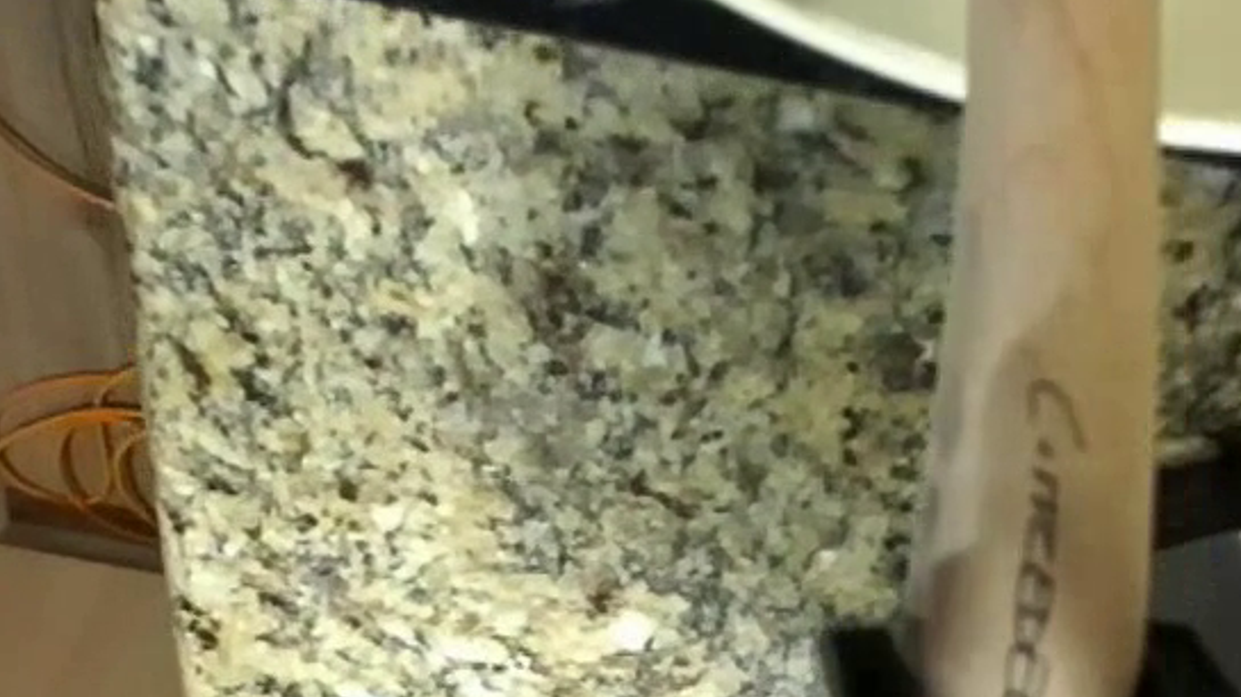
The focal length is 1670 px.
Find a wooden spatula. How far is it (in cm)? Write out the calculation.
Pixel: (1039, 520)
Opposite edges: (943, 347), (1154, 361)
Size in the image = √((1154 - 943)² + (361 - 347)²) = 211 px
Physical size ≈ 2.0 cm
Depth = focal length × physical size / size in the image = 1670 × 2.0 / 211 = 15.8 cm
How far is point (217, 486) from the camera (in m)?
0.441
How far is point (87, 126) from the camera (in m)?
1.381
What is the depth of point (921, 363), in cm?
38.5
